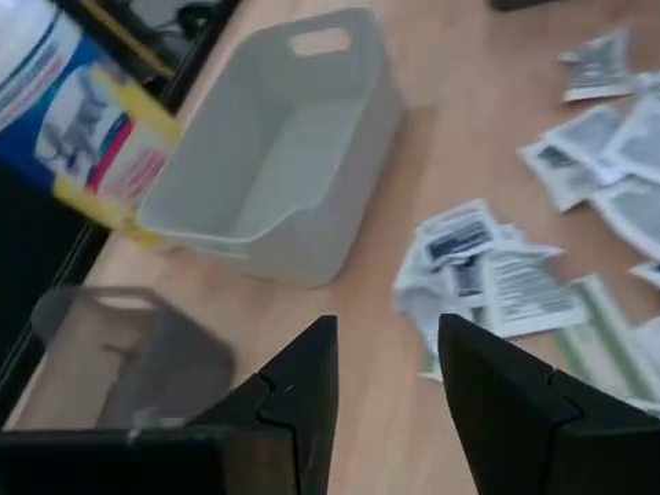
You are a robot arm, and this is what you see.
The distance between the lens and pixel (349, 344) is 0.28 metres.
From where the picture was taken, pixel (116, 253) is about 0.46 metres away.
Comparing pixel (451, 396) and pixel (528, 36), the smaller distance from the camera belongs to pixel (451, 396).
